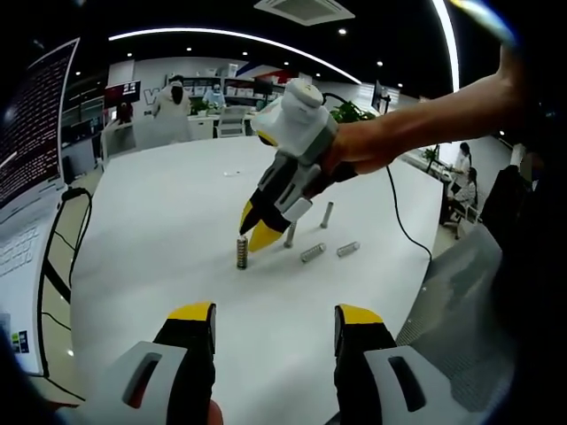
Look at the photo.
[request] For this image, determine the depth of the spot at 159,270.
[reply] 9.4 in
[request] For this image, determine the depth of the loose springs at 313,253.
[reply] 12.4 in
[request] For this image, determine the depth of the spot at 226,88.
[reply] 173.1 in
[request] For this image, determine the depth of the spot at 345,222.
[reply] 16.6 in
